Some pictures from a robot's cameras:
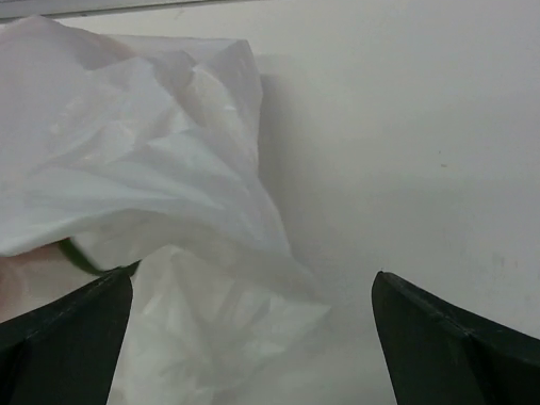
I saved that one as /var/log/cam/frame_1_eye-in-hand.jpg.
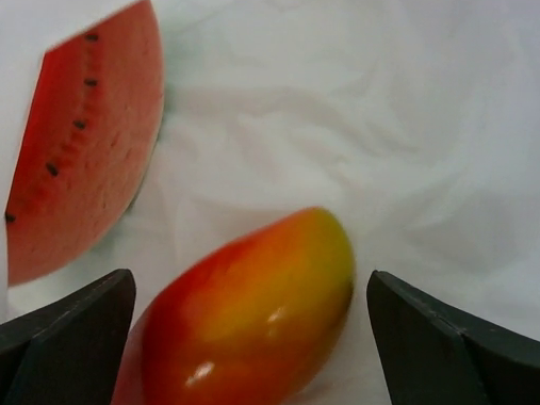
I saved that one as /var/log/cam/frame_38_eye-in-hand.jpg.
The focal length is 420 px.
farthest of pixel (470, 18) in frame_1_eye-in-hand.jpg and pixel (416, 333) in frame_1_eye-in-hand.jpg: pixel (470, 18) in frame_1_eye-in-hand.jpg
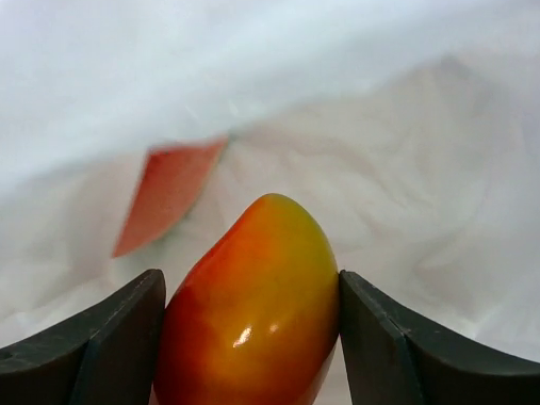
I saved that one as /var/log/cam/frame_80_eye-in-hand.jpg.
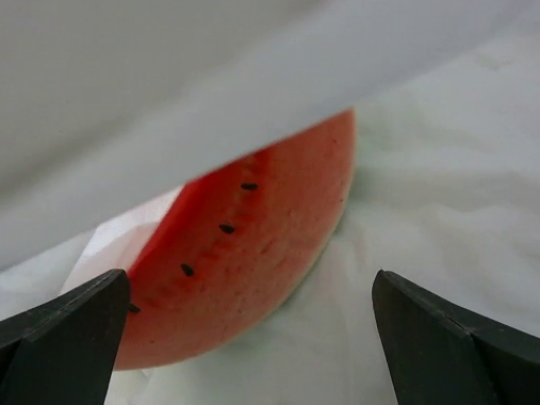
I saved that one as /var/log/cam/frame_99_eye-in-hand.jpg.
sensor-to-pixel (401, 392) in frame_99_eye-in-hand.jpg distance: 0.12 m
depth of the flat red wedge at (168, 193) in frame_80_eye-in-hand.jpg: 0.24 m
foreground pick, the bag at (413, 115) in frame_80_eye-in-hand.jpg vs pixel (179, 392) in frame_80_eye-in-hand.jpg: pixel (179, 392) in frame_80_eye-in-hand.jpg
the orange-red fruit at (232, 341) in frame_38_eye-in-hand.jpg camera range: 0.12 m
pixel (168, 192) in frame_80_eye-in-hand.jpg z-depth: 0.24 m
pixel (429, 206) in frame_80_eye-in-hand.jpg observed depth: 0.22 m
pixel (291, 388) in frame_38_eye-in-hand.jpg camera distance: 0.13 m
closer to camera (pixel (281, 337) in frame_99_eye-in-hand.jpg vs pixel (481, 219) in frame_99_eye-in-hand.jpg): pixel (481, 219) in frame_99_eye-in-hand.jpg
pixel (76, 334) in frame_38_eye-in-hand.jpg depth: 0.10 m
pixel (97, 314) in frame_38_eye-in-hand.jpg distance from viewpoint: 0.11 m
